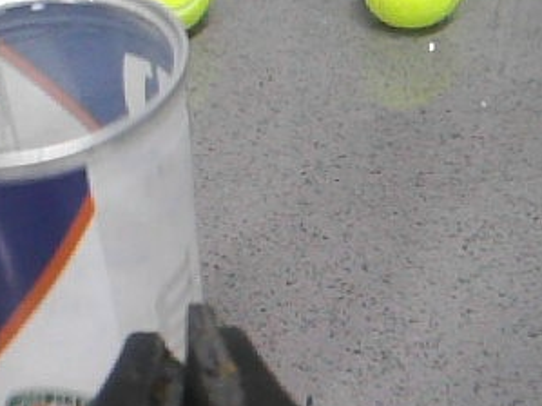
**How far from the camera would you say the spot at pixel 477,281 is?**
422 millimeters

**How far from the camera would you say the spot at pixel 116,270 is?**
202 millimeters

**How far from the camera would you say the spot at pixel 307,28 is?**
597 millimeters

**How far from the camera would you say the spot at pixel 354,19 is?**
604 millimeters

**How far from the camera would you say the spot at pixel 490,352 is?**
392 millimeters

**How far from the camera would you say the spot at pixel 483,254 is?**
435 millimeters

